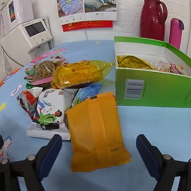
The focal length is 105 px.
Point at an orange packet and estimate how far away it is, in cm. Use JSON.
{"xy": [98, 131], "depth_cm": 10.8}
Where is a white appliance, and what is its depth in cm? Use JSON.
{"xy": [29, 41], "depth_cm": 46.4}
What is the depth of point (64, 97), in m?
0.15
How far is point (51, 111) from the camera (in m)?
0.14
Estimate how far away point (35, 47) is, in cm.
52.4
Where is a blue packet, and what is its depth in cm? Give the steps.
Position in the image: (87, 92)
Endpoints: (73, 99), (101, 85)
Apparent size = sqrt((101 - 73)^2 + (99 - 85)^2) = 31 px
Real size: about 4.9 cm
Depth = focal length * real size / apparent size = 105 * 4.9 / 31 = 16.6 cm
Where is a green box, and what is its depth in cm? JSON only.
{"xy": [163, 89], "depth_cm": 13.6}
